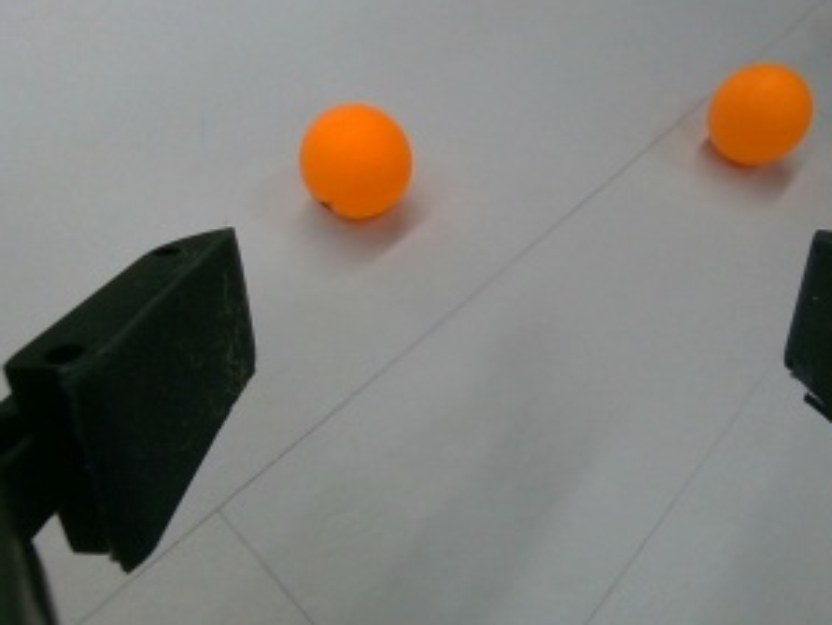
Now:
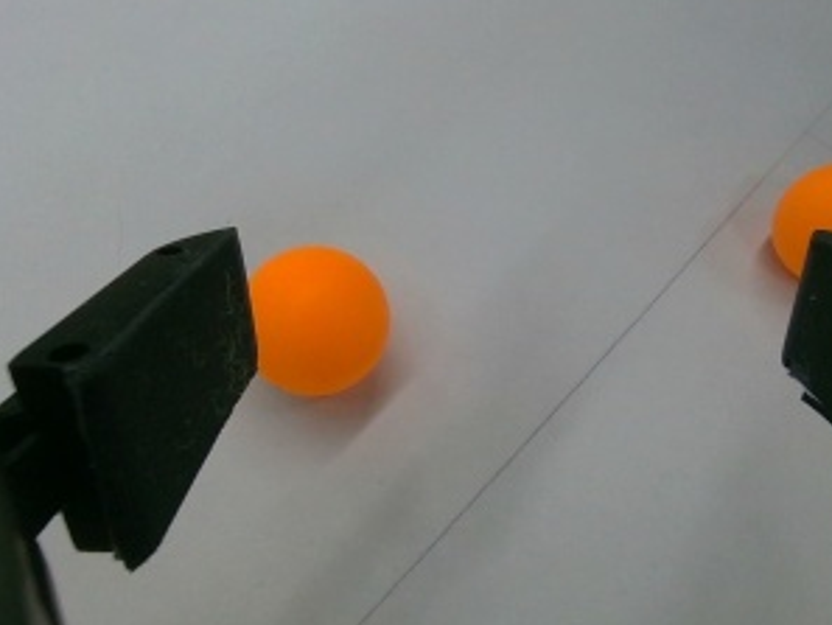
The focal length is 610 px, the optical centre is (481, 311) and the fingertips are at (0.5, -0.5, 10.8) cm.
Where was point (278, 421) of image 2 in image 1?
[322, 237]
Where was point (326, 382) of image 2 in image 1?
[361, 207]
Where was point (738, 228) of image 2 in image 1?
[683, 131]
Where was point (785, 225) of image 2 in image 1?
[716, 119]
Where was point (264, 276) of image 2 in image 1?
[316, 125]
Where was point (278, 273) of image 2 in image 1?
[325, 123]
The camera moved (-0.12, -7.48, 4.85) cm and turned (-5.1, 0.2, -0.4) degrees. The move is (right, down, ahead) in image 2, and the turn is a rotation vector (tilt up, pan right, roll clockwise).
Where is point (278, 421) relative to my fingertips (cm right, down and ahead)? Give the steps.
Match in image 1: (322, 237)
Lens distortion: small
With the camera's turn undone = (322, 237) rotated by (5.1, -0.2, 0.4) degrees = (318, 180)
Parallax in y = 180 − 421 = -241 px
Pixels from centre = 180 − 311 = -131 px
Depth = (focal length × move down − pixels from centre × move ahead) / parallax = (610 × (-7.48) − (-131) × 4.85) / (-241) = (-4562.8 − (-635.35)) / (-241) = -3927.45 / (-241) = 16.3 cm
Right of the camera = (x − centre x) × depth / focal length = (278 − 481) × 16.3 / 610 = -5.4 cm
Down from the camera = (y − centre y) × depth / focal length = (421 − 311) × 16.3 / 610 = 2.9 cm
Offset = (right, down, depth) − fingertips = (-5.4, 2.9, 16.3) − (0.5, -0.5, 10.8) = (-5.9, 3.4, 5.5) cm
Is that point where the fingertips would close? no
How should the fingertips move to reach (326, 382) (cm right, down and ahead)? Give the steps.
Match in image 1: (361, 207)
Lens distortion: small
With the camera's turn undone = (361, 207) rotated by (5.1, -0.2, 0.4) degrees = (357, 149)
Parallax in y = 149 − 382 = -233 px
Pixels from centre = 149 − 311 = -162 px
Depth = (focal length × move down − pixels from centre × move ahead) / parallax = (610 × (-7.48) − (-162) × 4.85) / (-233) = (-4562.8 − (-785.7)) / (-233) = -3777.1 / (-233) = 16.2 cm
Right of the camera = (x − centre x) × depth / focal length = (326 − 481) × 16.2 / 610 = -4.1 cm
Down from the camera = (y − centre y) × depth / focal length = (382 − 311) × 16.2 / 610 = 1.9 cm
Offset = (right, down, depth) − fingertips = (-4.1, 1.9, 16.2) − (0.5, -0.5, 10.8) = (-4.6, 2.4, 5.4) cm
Is that point where the fingertips would close? no
